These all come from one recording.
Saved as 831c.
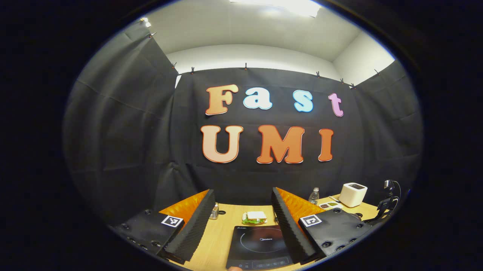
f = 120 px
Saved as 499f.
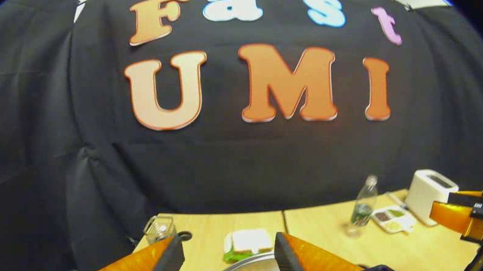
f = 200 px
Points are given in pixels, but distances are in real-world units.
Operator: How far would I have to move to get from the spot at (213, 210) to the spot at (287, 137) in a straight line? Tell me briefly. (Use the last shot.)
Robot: approx 45.4 cm
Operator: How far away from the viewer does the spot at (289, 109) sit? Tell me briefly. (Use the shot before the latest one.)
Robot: Roughly 83.8 cm from the viewpoint.
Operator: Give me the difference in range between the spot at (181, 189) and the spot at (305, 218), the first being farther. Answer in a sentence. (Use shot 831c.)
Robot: The spot at (181, 189) sits 75.6 cm further back.
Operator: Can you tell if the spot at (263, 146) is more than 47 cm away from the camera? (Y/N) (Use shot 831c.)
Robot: Y
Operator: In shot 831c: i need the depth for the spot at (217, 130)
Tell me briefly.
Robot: Depth: 86.8 cm.
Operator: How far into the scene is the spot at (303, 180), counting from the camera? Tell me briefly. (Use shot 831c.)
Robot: Maybe 75.4 cm.
